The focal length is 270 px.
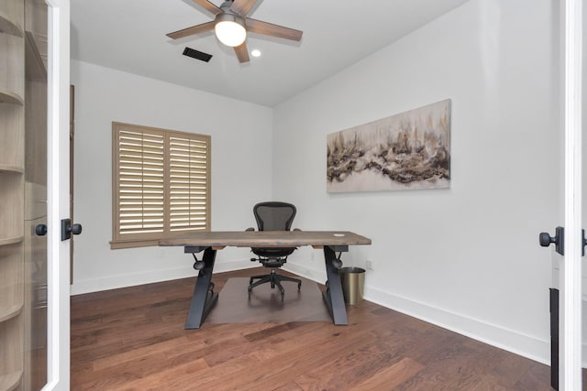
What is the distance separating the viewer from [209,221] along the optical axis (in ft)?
13.4

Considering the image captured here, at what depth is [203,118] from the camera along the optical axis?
4047 mm

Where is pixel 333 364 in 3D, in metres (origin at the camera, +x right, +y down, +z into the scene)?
(0.26, 1.12, 1.78)

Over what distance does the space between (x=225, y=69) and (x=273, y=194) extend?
2.09 metres

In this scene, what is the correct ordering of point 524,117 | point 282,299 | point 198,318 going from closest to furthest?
1. point 524,117
2. point 198,318
3. point 282,299

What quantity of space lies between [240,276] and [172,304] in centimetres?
110

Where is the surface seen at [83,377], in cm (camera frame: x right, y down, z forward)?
(-127, 110, 164)

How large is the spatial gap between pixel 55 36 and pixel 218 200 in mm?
3077

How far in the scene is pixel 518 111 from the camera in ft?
6.24

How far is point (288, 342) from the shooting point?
2072 mm

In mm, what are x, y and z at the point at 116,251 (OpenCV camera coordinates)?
(-2210, 697, 3371)

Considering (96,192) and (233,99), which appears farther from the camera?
(233,99)

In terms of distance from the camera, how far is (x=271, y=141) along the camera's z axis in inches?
186

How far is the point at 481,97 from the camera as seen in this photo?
2.09 m

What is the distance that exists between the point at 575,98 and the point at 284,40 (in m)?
2.44

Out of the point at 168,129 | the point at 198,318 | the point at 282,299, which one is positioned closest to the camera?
the point at 198,318

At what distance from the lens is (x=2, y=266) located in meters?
1.14

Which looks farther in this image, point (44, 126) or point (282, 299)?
point (282, 299)

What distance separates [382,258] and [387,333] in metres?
0.80

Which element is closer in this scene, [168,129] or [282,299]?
[282,299]

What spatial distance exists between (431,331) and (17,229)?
2725 mm

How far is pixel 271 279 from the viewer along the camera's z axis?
3154 mm

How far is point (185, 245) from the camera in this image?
87.7 inches
